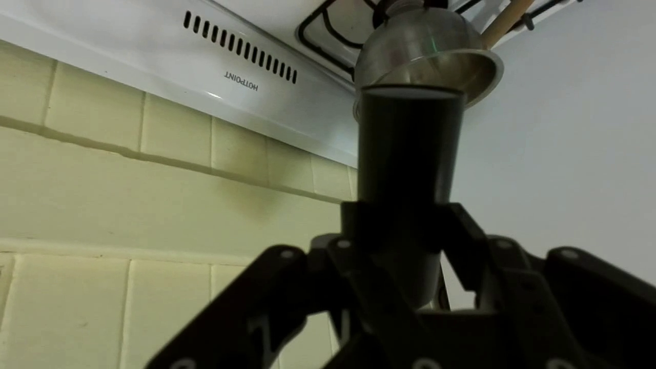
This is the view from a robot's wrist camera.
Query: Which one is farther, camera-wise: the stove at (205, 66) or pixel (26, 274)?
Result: The stove at (205, 66) is further.
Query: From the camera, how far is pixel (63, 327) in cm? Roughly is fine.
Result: It's about 30 centimetres away.
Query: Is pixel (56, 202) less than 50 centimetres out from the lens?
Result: yes
